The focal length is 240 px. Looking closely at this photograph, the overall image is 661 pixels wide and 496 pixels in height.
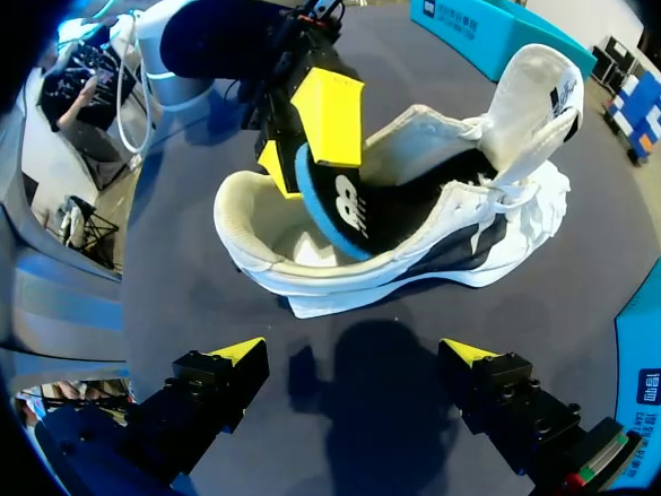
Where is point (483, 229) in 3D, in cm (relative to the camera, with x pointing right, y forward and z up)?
(9.2, 12.3, 1.2)

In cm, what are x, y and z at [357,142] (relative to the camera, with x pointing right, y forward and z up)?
(1.0, 9.0, 4.3)

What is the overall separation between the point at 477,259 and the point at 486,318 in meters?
0.07

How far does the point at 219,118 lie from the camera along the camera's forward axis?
1.031ft

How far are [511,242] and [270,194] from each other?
0.532 feet

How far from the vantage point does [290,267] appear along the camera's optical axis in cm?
11.4

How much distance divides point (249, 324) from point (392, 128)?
0.19 meters

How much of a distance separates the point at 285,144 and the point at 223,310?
168 mm

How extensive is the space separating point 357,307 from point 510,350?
146 mm

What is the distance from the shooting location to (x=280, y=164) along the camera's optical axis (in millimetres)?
115

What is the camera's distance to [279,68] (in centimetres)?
10.8

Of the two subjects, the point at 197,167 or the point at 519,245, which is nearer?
the point at 519,245

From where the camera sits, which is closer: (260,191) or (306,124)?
(306,124)

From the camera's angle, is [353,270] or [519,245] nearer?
[353,270]

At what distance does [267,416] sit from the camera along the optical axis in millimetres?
171

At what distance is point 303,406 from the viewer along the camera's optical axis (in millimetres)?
170

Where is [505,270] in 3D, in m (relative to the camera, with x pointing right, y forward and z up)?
(0.138, 0.150, -0.017)

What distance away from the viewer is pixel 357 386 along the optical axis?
169mm

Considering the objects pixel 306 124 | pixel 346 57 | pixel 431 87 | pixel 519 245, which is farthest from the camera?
pixel 346 57

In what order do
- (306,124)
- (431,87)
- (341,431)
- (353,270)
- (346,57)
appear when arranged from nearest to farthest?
(306,124) → (353,270) → (341,431) → (431,87) → (346,57)

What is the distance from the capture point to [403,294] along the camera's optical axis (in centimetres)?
18.6

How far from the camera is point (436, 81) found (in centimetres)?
26.6

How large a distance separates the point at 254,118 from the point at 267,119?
39mm
